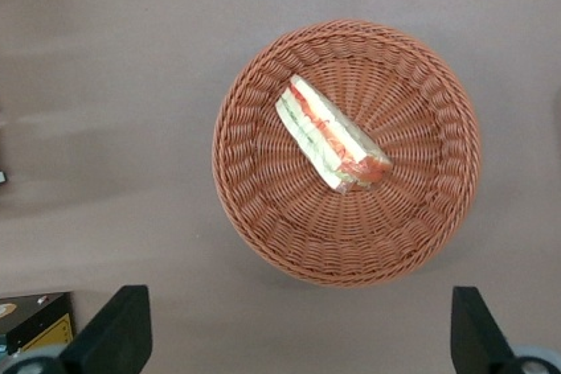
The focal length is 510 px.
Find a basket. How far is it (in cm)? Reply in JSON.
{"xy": [431, 202], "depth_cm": 59.3}
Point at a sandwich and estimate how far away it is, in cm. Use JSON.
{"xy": [330, 136], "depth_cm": 51.0}
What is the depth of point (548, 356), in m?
0.625
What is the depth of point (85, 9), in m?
0.613
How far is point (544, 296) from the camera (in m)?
0.621
